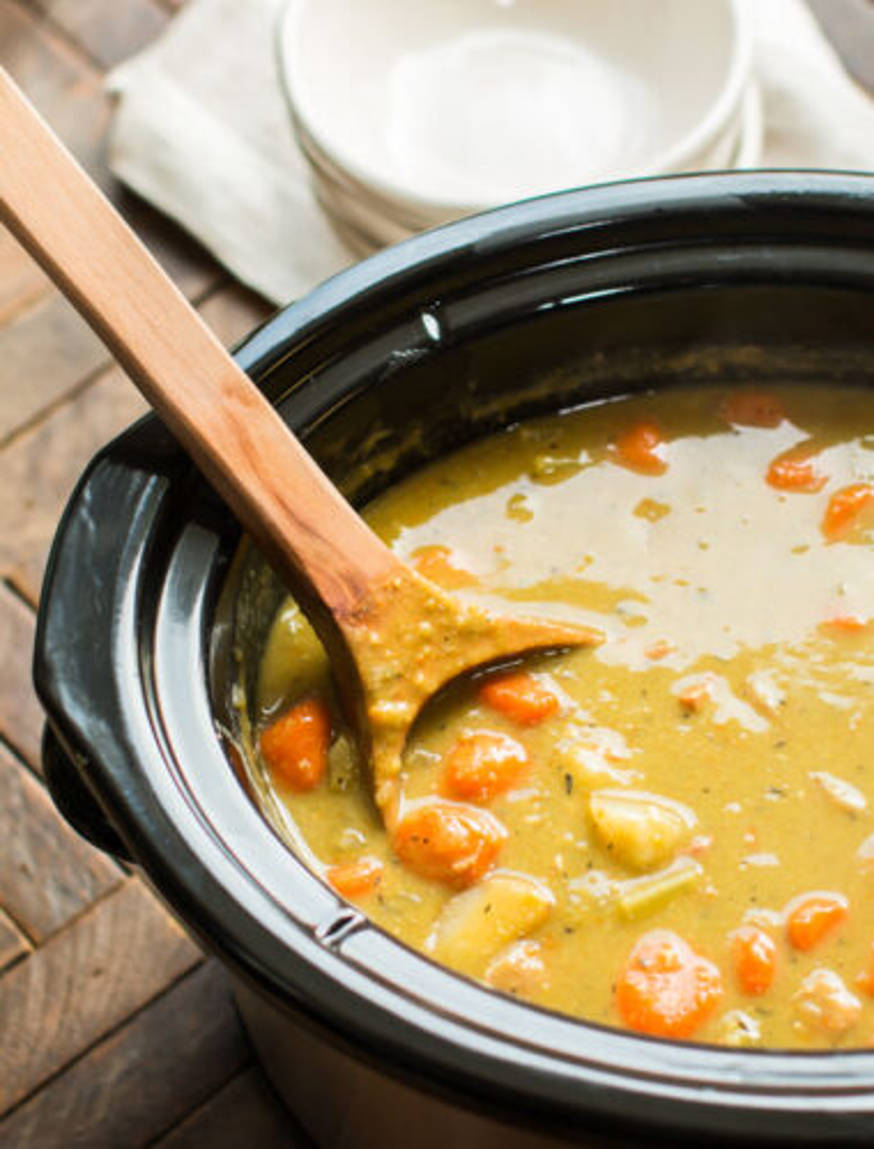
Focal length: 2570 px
Estimate the distance from the camera to the slow cooker handle at [77, 798]. In inches, please. Format: JSON
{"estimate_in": 23.7}

the celery piece at [656, 888] how wide
In inches, please. Format: JSON
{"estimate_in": 0.3}

Give your best guess for how wide the carrot slice at [449, 842] is. In inches, please. Format: JSON
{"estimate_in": 1.0}

The celery piece at [656, 888] — real length? In inches, please. Format: JSON
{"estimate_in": 0.9}

